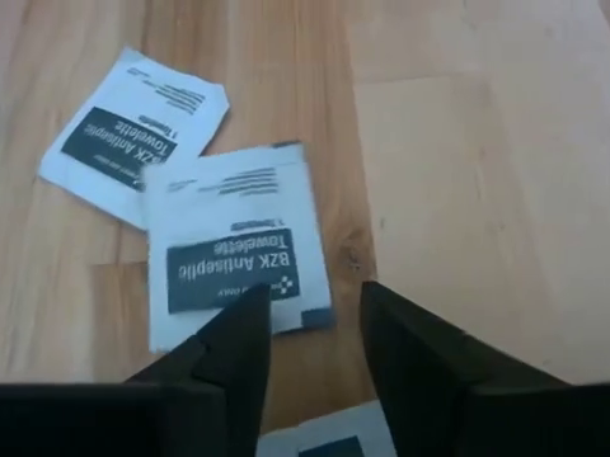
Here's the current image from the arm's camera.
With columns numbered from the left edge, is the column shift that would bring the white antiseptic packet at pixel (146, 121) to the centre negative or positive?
positive
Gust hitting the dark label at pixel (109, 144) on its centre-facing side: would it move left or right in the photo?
left
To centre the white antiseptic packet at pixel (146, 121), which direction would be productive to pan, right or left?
left
